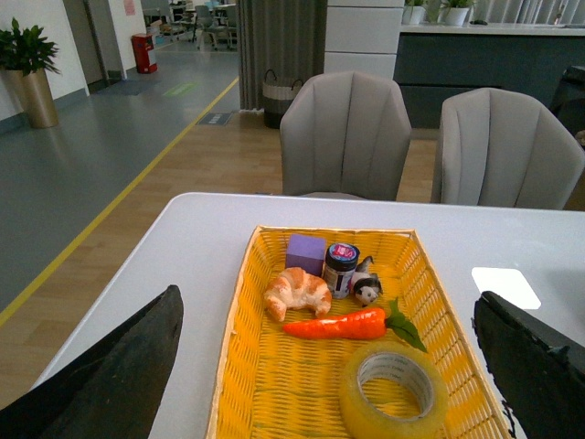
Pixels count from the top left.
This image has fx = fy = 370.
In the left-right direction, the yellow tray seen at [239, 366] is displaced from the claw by 6.8 cm left.
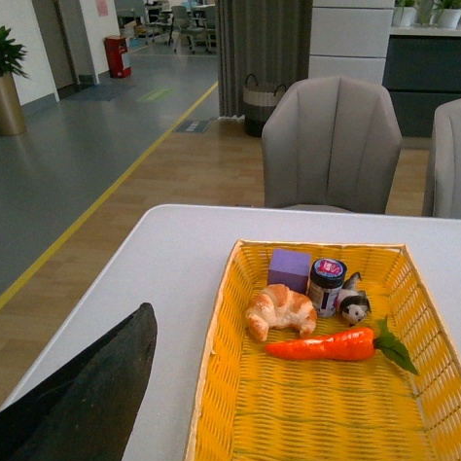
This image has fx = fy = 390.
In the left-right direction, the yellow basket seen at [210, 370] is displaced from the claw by 7.4 cm left.
